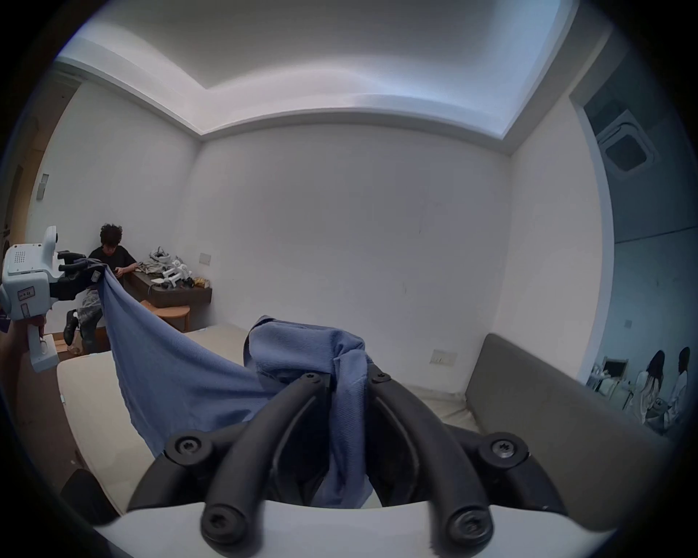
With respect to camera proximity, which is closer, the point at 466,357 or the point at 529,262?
the point at 529,262

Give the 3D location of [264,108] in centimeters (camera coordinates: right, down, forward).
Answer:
(-83.2, -166.6, 144.6)

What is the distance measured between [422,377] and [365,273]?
33.32 inches

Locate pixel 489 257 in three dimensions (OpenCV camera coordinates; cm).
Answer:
(95.9, -15.0, 119.8)

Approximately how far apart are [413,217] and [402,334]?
31.20 inches

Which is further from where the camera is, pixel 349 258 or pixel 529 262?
pixel 349 258

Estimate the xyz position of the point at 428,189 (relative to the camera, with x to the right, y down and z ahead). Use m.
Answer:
(0.553, -0.627, 1.286)

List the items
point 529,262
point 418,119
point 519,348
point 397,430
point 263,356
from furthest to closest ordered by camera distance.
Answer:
point 418,119
point 529,262
point 519,348
point 263,356
point 397,430

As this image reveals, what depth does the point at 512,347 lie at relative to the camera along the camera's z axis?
2.757 ft

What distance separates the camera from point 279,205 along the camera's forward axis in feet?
4.97

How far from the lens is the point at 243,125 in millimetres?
1491

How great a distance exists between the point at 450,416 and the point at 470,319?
2.117 ft

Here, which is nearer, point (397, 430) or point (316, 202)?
point (397, 430)

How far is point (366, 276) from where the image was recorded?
1.38 meters

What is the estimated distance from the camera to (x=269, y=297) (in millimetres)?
1528

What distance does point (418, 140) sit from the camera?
4.222 ft

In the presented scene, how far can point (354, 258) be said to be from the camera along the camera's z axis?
1393 millimetres

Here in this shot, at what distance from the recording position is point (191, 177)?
178.9 centimetres

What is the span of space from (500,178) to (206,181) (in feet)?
9.03

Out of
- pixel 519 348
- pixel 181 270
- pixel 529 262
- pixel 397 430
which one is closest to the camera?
pixel 397 430

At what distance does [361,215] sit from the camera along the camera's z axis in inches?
54.44

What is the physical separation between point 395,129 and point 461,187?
694 millimetres

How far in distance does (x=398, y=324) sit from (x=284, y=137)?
182.7cm
